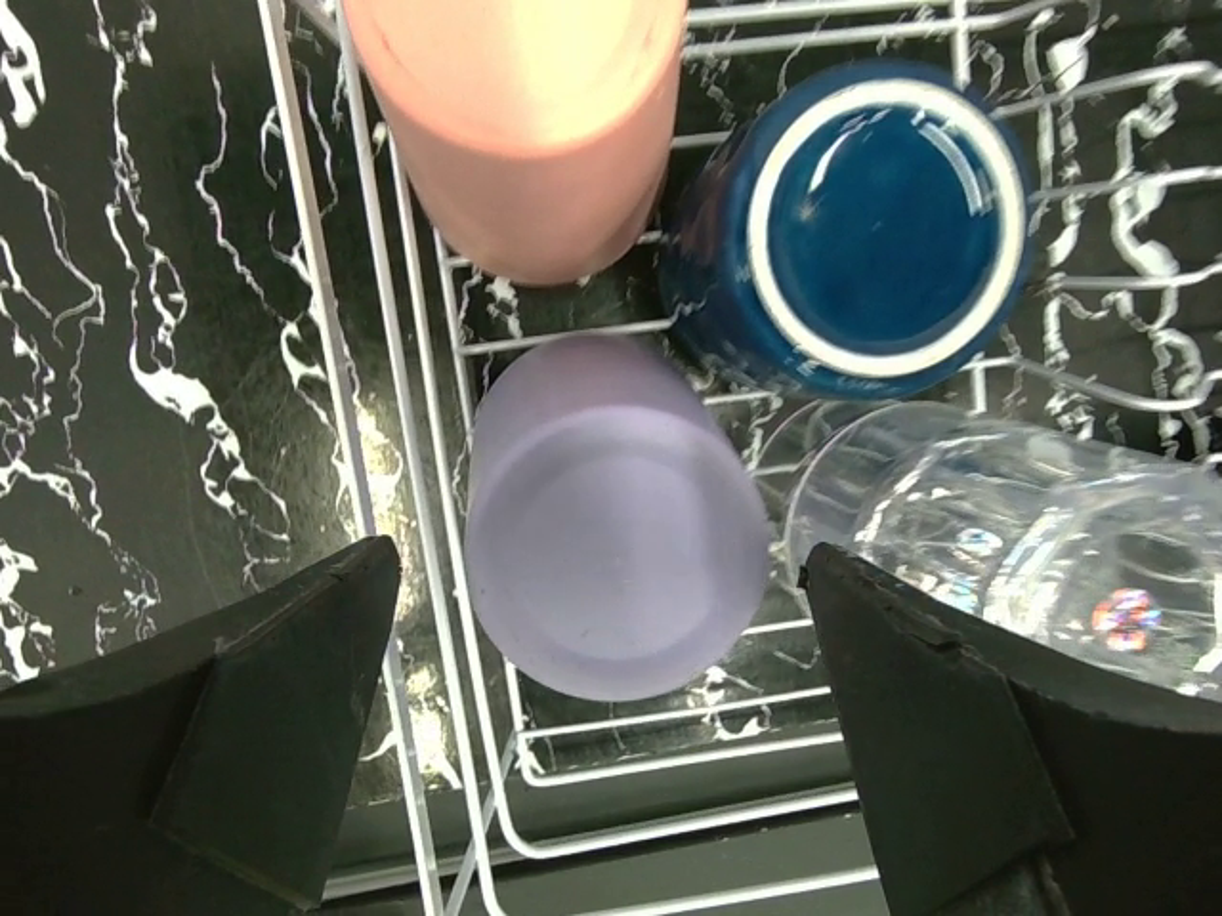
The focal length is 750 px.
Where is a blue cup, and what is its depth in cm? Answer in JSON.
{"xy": [846, 247], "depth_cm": 18.3}
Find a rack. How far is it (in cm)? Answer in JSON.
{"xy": [503, 739], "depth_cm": 30.1}
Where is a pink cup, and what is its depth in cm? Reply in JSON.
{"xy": [527, 109], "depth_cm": 12.9}
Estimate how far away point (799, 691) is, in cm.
31.0
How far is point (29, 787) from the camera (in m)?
0.06
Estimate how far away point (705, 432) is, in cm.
14.9
